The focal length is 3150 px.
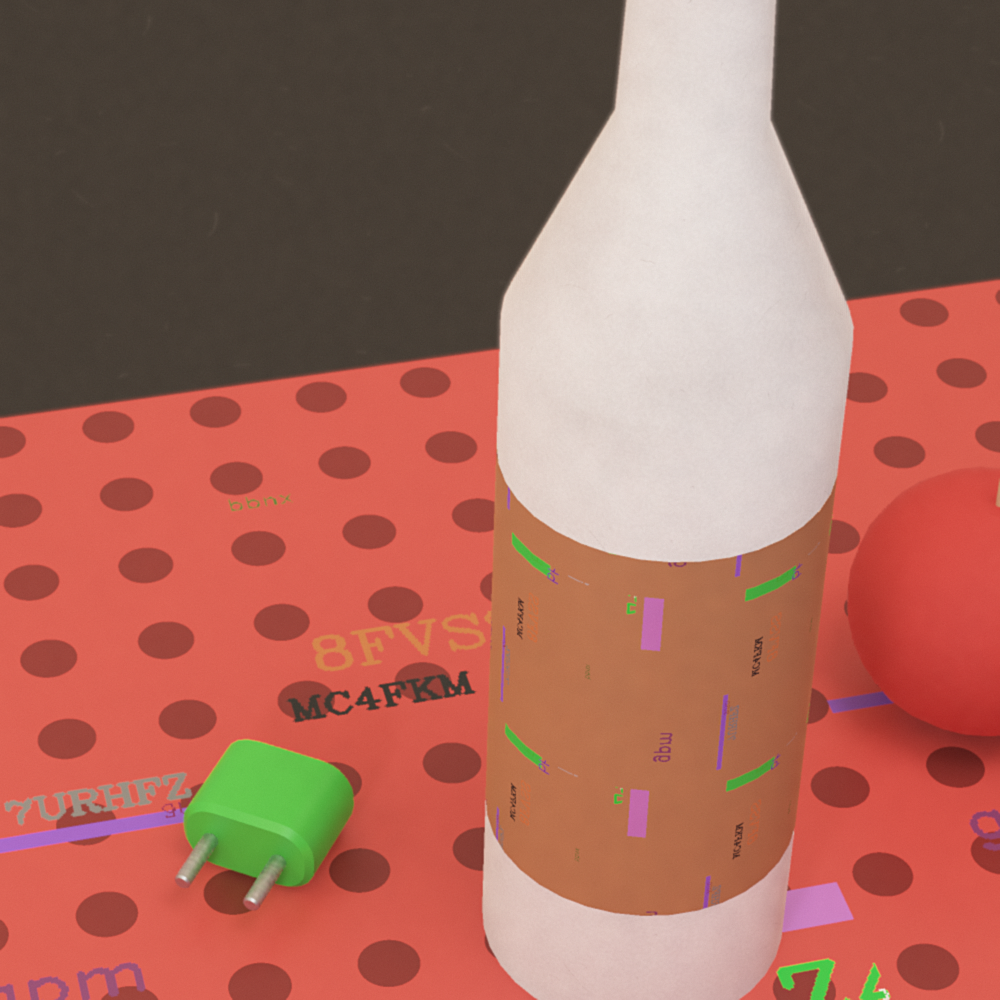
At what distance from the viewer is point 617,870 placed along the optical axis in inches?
28.92

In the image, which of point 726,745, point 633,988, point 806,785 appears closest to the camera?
point 726,745

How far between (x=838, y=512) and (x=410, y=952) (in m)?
0.213

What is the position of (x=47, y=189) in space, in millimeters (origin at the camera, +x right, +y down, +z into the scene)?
(-382, -262, 2663)

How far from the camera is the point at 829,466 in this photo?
68.4 centimetres

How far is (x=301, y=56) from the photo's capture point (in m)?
2.836

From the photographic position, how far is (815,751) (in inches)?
33.28

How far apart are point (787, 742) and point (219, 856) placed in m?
0.160

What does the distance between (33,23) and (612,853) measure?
224.3 cm

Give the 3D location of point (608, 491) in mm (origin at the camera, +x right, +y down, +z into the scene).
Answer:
(23, -2, 665)

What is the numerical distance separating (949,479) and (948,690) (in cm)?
5.7

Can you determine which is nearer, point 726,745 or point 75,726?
point 726,745

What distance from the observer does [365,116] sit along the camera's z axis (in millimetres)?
2762

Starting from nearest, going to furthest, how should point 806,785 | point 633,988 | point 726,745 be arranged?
point 726,745, point 633,988, point 806,785

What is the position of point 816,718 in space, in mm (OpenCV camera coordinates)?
(86, 59, 855)

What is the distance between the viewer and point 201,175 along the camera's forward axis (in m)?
2.685

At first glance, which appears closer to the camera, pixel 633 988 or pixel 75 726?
pixel 633 988

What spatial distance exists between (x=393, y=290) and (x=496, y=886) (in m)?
1.813

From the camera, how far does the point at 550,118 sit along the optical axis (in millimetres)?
2767

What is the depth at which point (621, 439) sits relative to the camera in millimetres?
655

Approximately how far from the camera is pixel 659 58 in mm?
623

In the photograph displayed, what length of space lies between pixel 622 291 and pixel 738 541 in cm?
6.4

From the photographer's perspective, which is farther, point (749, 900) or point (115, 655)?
point (115, 655)
